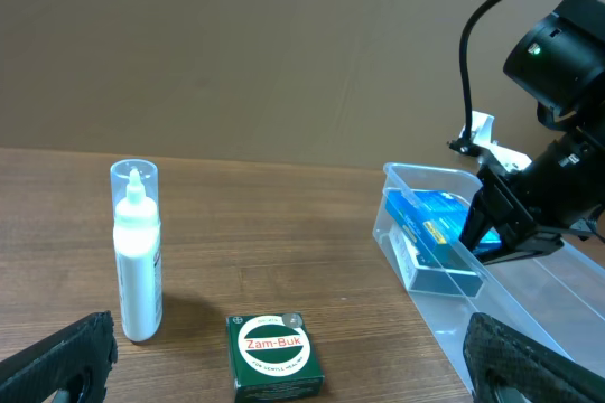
Is the green Zam-Buk box at pixel [277, 374] located on the left relative to the gripper in this image? -> Yes.
Is the container at pixel [554, 296] located on the left relative to the gripper in this image? -> No.
What's the approach-axis offset to the green Zam-Buk box at pixel [277, 374] from the fingertips? Answer in a sentence. -> Moving straight along its axis, the tool tip reaches the level of the green Zam-Buk box at pixel [277, 374] after 4.2 in.
How far is the container at pixel [554, 296] in front of your fingers, counting only the direction they point? Answer in a sentence. -> Looking down the gripper's axis, the fingertips are behind the container at pixel [554, 296] by 8.2 in.
